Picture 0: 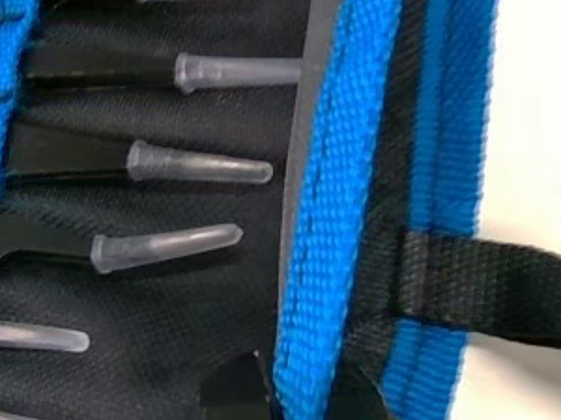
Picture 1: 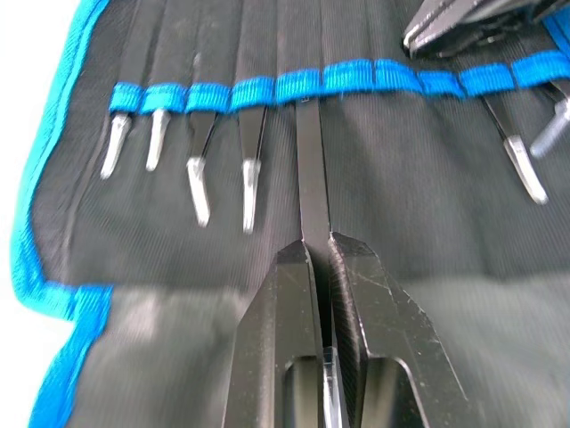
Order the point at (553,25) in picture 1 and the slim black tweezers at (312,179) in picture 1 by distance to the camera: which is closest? the slim black tweezers at (312,179) in picture 1
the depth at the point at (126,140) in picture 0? about 13.2 cm
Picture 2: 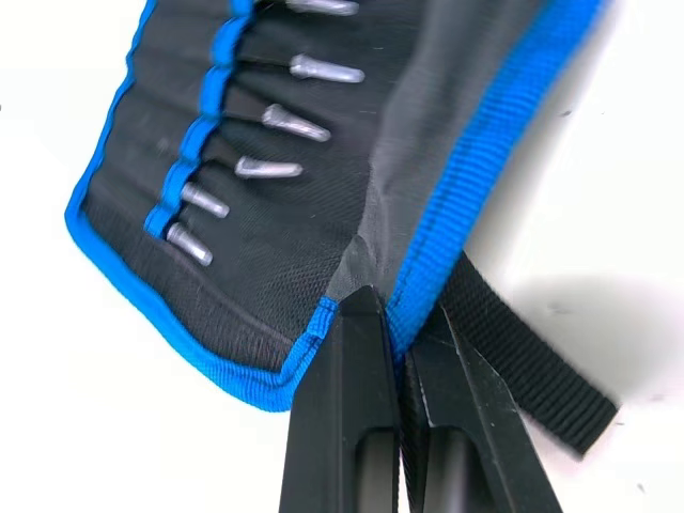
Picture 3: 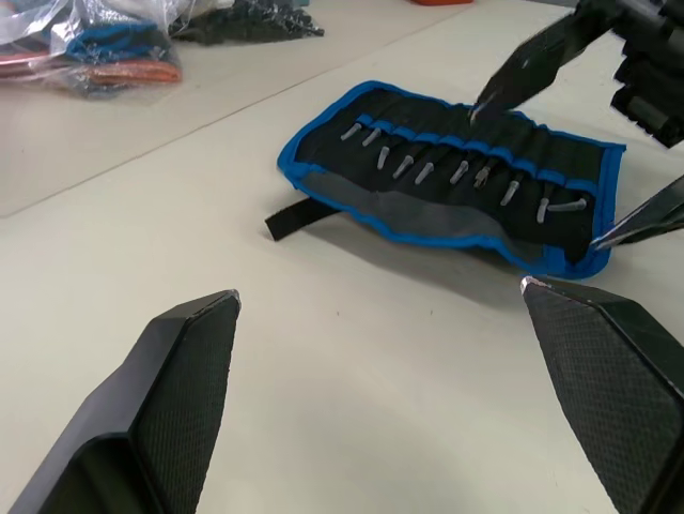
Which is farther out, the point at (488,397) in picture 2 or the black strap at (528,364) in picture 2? the black strap at (528,364) in picture 2
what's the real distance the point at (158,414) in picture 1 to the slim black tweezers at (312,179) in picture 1 about 7.8 cm
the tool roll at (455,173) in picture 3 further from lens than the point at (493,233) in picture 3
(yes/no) yes
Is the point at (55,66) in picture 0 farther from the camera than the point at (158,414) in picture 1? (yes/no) yes
